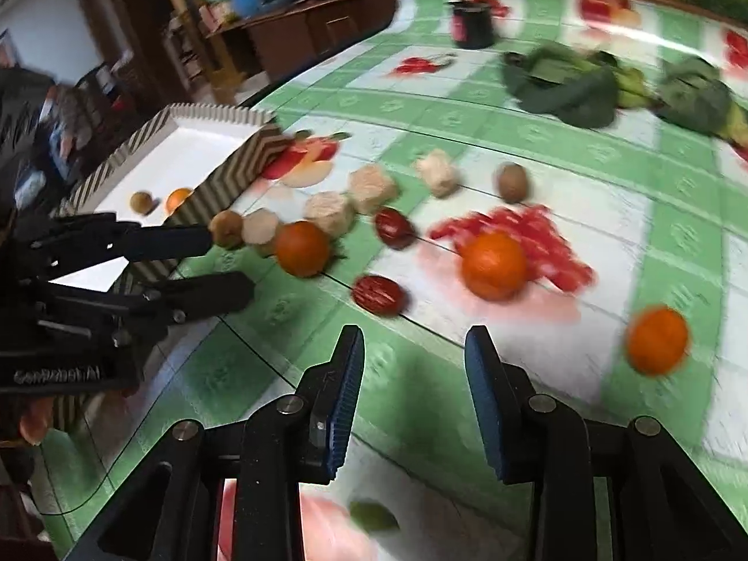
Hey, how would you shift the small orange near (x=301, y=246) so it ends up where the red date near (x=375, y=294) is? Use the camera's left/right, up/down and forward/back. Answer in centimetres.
Right by 4.2 cm, down by 2.3 cm and back by 1.7 cm
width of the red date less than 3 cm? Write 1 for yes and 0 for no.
1
